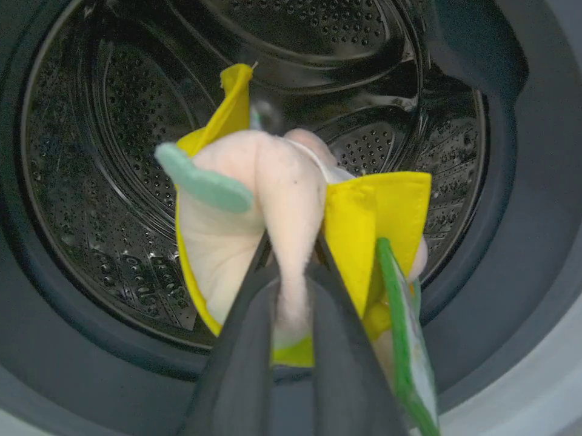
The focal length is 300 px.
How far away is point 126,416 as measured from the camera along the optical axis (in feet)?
0.633

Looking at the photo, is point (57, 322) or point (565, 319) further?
point (57, 322)

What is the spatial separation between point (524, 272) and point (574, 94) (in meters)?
0.096

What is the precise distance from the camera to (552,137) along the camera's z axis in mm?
123

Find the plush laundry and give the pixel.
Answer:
(284, 199)

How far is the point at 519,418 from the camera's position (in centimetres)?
21.4

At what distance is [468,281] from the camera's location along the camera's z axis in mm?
189

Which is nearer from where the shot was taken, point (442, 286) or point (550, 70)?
point (550, 70)

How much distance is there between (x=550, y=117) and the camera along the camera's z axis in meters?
0.120

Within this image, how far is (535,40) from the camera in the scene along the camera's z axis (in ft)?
0.342

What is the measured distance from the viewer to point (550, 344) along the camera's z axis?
0.597ft

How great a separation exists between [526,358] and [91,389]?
0.932 ft

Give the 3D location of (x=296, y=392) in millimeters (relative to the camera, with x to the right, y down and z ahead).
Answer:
(4, 149, 255)

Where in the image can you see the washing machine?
(114, 181)

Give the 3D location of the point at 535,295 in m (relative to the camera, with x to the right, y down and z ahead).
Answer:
(0.132, 0.042, 0.155)

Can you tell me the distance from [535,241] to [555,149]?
0.167ft

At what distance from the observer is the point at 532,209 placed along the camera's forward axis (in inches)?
5.74

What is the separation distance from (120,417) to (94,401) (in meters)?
0.020

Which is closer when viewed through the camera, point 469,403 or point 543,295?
point 543,295
